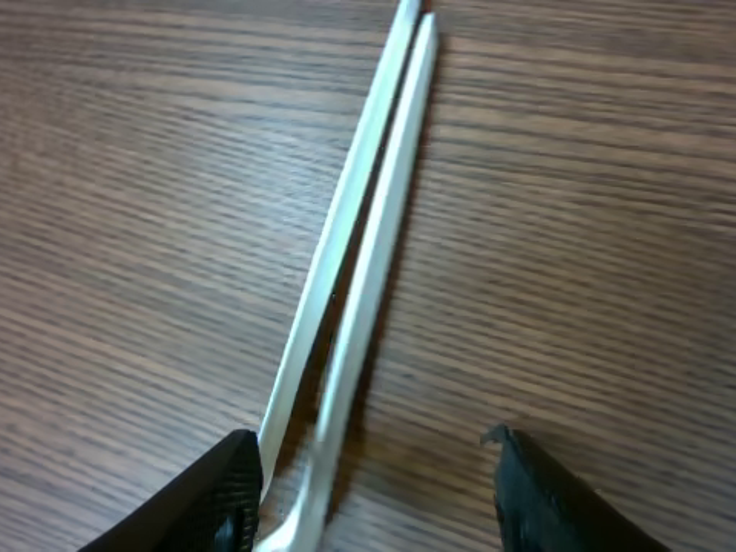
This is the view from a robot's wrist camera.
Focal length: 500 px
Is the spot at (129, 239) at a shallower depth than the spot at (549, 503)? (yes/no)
No
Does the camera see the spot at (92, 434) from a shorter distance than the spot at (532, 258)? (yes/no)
No
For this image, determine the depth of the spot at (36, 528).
Roughly 0.132 m
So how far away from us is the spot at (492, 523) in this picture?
Roughly 0.104 m
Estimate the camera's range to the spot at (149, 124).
Roughly 0.124 m
